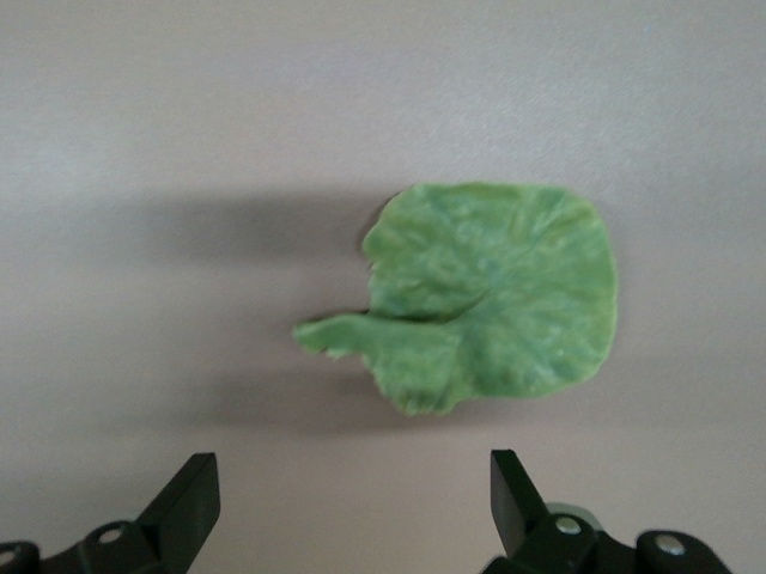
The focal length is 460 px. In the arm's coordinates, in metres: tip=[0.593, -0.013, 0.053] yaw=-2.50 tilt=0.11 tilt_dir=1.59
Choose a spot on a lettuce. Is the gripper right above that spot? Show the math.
Lettuce: at (491, 297)
Spot straight below the gripper: (370, 386)
Error right in the picture ≈ 0.056 m
Error up in the picture ≈ 0.046 m
Picture right, in the arm's axes = (cos(yaw), sin(yaw)) = (cos(-2.50), sin(-2.50)) = (-0.801, -0.598)
Picture up, in the arm's axes = (-sin(yaw), cos(yaw)) = (0.598, -0.801)
Move = error right × picture right + error up × picture up = 0.056 × (-0.801, -0.598) + 0.046 × (0.598, -0.801) = (-0.017, -0.070) m
New position = tip + move = (0.593, -0.013) + (-0.017, -0.070) = (0.576, -0.083) m
Length of the move = √((-0.017)² + (-0.070)²) = 0.072 m
Lined up (within 0.02 m)? 0.072 ≥ 0.02, so no
